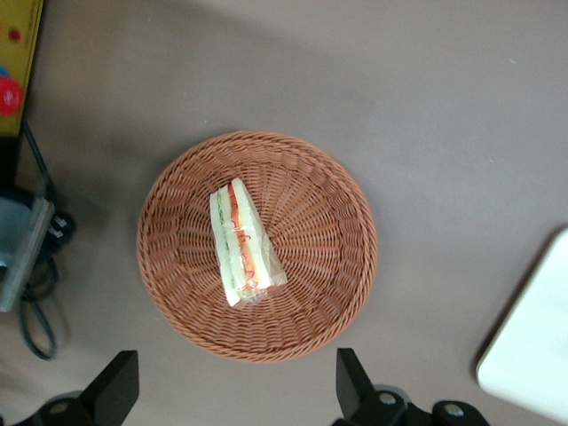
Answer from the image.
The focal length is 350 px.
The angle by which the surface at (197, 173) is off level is 60°.
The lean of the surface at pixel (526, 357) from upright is 89°.
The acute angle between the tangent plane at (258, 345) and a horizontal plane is 56°.
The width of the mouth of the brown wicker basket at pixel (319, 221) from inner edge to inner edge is 27.3 centimetres.
